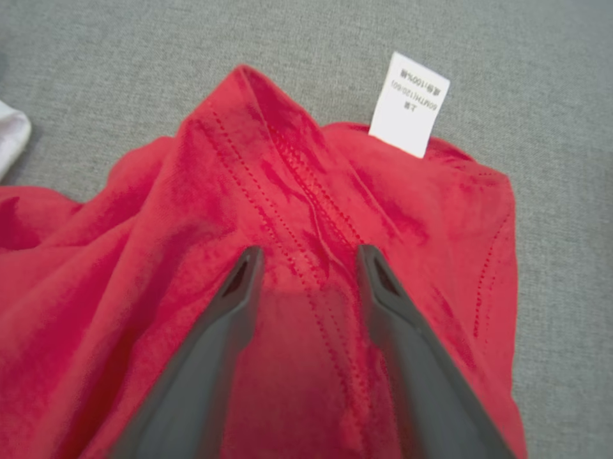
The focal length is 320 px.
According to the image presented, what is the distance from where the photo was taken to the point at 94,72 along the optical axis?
13.3 cm

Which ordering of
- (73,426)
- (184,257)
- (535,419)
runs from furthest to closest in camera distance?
(535,419), (184,257), (73,426)

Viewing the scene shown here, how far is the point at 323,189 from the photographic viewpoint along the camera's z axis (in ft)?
0.370

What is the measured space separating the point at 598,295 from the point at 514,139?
0.265 feet

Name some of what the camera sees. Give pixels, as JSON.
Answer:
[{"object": "white care label", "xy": [410, 105]}]

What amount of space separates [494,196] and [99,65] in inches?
7.06

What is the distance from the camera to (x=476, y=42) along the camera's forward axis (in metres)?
0.173

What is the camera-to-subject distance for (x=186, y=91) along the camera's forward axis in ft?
0.449

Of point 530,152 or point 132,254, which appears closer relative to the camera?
point 132,254

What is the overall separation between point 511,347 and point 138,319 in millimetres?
136

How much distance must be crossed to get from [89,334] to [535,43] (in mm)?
255

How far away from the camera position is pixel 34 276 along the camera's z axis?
0.292ft

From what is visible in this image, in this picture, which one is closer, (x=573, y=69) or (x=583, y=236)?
(x=583, y=236)

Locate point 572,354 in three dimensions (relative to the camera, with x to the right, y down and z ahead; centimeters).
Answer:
(11.2, 5.3, 13.2)

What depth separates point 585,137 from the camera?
164mm

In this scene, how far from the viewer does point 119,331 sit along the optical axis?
0.083m

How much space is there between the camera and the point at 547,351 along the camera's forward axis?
5.13 inches

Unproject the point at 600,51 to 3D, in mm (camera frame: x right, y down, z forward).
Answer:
(183, -111, 190)
